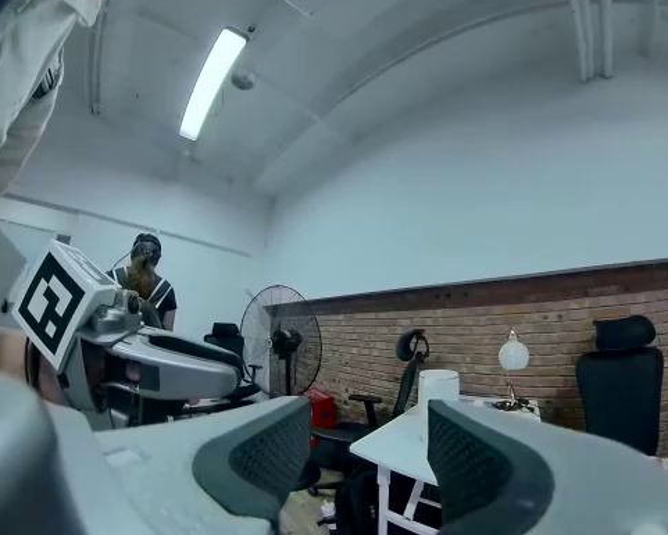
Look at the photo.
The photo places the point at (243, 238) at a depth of 2.97 metres.
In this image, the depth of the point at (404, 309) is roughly 1.42 metres.
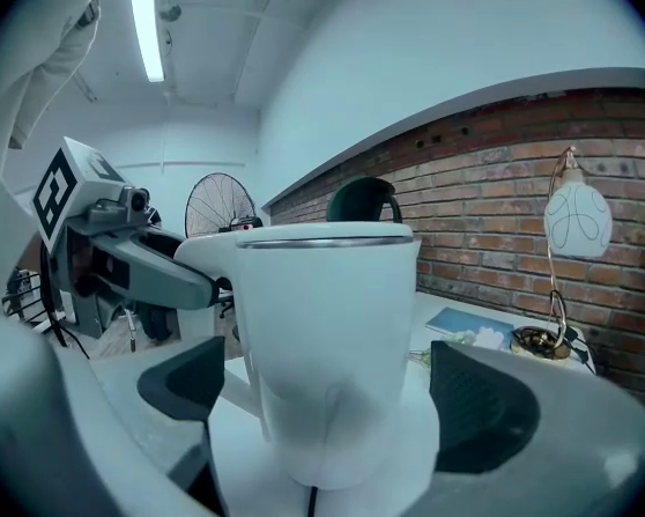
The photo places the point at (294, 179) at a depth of 1.36 metres.
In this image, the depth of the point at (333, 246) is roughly 0.07 metres.
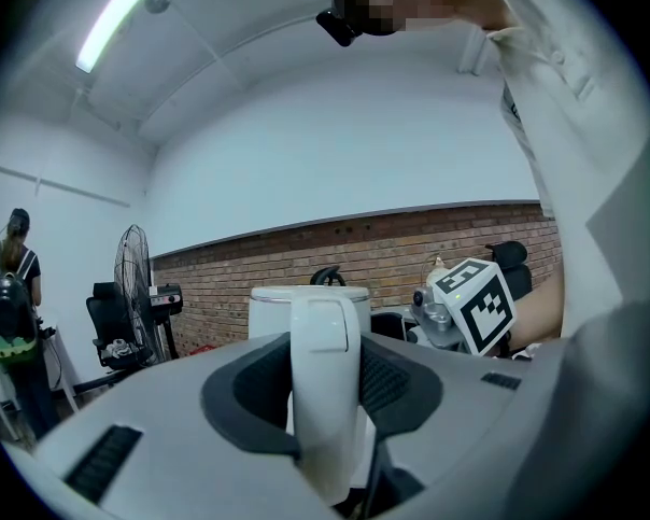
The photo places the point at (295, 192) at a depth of 0.89 metres.
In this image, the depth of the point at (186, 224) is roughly 1.04 metres.
